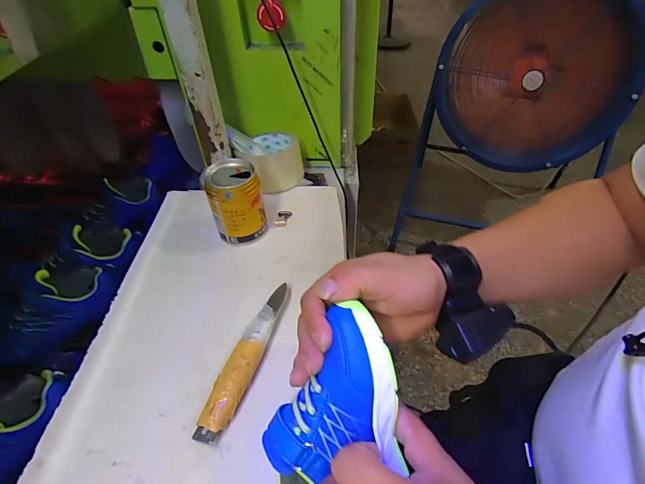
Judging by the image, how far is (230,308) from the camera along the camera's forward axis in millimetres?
414

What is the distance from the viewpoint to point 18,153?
25.13 inches

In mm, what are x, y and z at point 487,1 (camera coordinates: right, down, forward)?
(451, -654, 985)

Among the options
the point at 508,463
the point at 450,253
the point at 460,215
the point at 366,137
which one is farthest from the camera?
the point at 460,215

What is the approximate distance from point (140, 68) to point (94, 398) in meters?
0.424

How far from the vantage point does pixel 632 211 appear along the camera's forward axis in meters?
0.332

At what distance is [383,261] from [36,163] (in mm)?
684

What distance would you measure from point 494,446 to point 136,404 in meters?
0.343

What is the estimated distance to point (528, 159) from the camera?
3.726ft

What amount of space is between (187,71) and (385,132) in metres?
1.464

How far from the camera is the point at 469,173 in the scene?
1753mm

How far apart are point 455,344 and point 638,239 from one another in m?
0.211

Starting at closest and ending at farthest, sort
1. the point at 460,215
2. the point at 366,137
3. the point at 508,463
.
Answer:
1. the point at 508,463
2. the point at 366,137
3. the point at 460,215

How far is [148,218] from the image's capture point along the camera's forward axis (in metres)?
0.595

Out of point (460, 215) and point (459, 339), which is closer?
point (459, 339)

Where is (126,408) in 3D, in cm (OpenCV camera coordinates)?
(-17.4, 14.8, 33.6)

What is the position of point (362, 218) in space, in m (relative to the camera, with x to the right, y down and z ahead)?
(0.179, -0.103, 1.625)

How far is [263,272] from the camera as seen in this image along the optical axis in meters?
0.444

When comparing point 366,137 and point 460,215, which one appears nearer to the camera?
point 366,137

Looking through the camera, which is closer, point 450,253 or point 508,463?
point 450,253

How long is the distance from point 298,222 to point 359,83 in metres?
0.316

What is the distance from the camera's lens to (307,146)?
1.971ft

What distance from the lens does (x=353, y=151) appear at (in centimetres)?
64.3
